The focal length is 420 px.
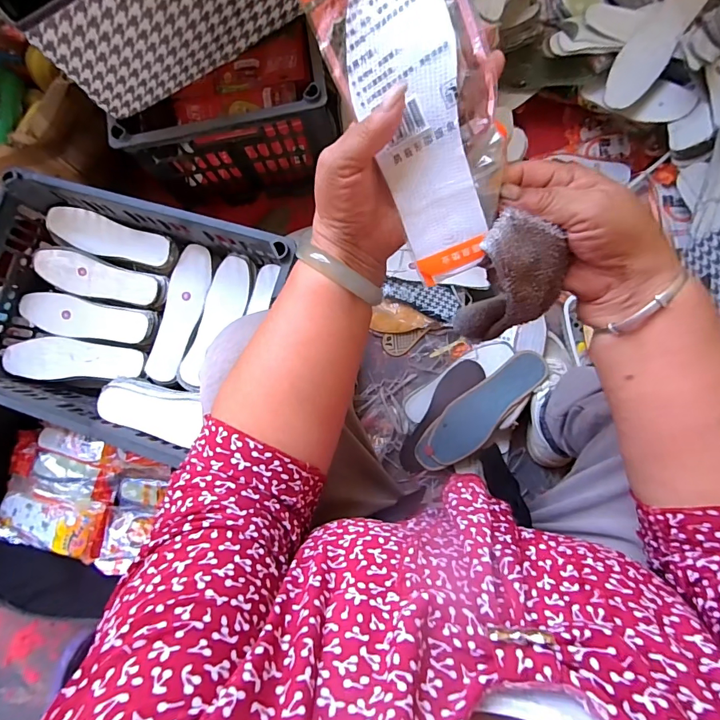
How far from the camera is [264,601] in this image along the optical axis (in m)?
0.232

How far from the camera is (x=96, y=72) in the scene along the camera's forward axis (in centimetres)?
50.9

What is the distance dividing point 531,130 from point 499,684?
3.084ft

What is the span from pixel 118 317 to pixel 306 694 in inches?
26.48

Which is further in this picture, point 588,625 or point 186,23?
point 186,23

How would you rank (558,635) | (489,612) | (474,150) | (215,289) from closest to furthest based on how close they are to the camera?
(558,635)
(489,612)
(474,150)
(215,289)

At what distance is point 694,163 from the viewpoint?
684 millimetres

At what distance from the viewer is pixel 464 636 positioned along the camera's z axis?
8.27 inches

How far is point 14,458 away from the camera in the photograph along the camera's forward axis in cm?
81.3

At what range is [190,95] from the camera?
79.7 centimetres

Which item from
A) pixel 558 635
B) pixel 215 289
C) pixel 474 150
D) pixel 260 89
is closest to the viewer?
pixel 558 635

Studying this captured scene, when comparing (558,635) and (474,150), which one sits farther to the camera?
(474,150)

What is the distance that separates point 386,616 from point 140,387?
0.537 metres

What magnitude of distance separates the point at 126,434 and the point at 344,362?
0.449 m

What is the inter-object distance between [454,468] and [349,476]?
16.79 inches

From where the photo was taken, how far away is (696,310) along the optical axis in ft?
0.889

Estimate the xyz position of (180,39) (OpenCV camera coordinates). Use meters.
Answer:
(-0.239, -0.424, 0.516)

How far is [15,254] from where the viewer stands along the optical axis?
0.645 m

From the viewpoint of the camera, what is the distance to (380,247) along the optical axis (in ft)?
0.981

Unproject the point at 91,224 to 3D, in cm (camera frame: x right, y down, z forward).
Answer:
(-46.7, -23.6, 67.8)

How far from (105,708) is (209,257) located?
24.79 inches

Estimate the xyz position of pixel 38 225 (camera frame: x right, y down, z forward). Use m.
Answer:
(-0.553, -0.232, 0.664)

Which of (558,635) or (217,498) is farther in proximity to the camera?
(217,498)
